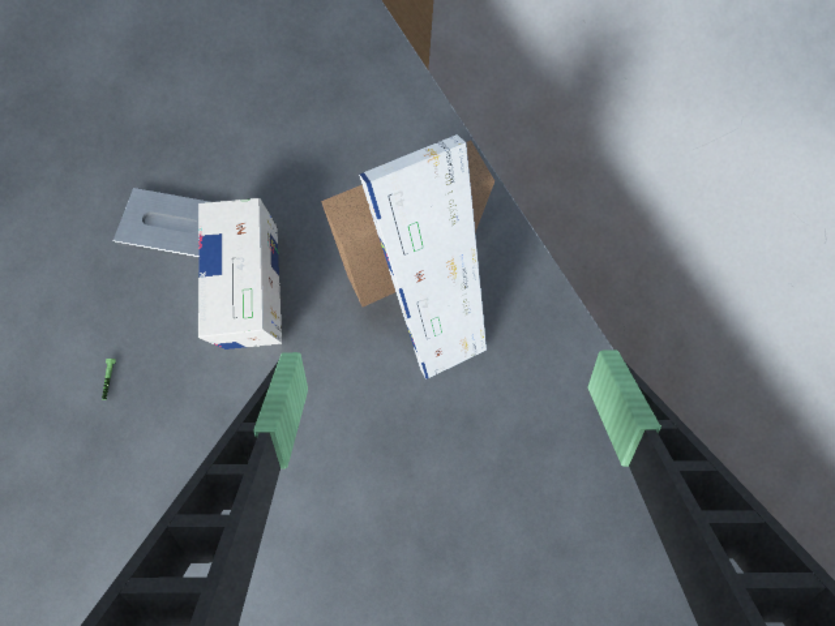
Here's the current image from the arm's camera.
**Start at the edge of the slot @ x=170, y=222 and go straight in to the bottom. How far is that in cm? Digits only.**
0.4

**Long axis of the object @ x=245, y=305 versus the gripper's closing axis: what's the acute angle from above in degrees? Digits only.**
84

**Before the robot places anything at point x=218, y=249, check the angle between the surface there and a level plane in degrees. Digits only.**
0

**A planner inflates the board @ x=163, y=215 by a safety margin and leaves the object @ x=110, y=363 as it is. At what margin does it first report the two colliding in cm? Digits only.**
9.6

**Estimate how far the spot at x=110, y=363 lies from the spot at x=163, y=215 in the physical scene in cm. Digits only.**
13.2

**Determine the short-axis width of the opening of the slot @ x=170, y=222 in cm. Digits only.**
1.3

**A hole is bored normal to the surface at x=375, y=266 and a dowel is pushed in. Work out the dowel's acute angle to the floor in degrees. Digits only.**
0

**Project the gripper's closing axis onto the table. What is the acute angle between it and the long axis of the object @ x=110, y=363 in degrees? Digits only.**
90

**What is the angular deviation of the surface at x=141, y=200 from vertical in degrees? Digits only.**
90

